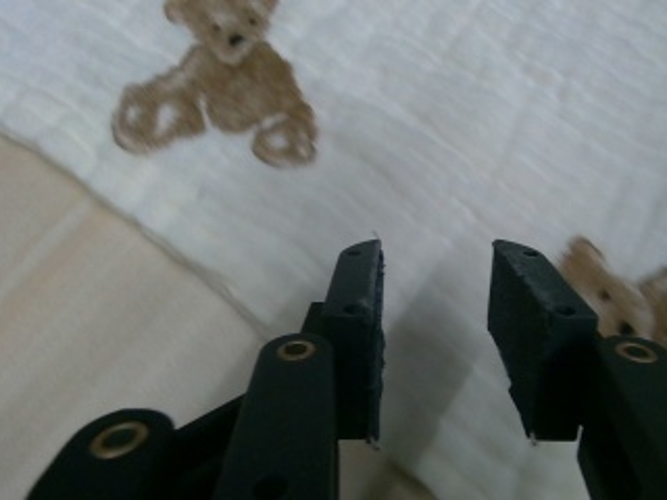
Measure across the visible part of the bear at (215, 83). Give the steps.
Actual span ≈ 5.4 cm
Endpoints: (136, 83), (297, 83)
Span in pixels = 297 − 136 = 161 px
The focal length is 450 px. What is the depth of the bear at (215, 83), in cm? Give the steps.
Distance from the camera = focal length × actual span / span in pixels = 450 × 5.4 / 161 = 15.1 cm
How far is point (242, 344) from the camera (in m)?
0.123
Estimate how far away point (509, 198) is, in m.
0.143
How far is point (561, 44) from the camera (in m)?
0.168
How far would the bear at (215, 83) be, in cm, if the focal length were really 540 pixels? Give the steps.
Distance from the camera = focal length × actual span / span in pixels = 540 × 5.4 / 161 = 18.1 cm
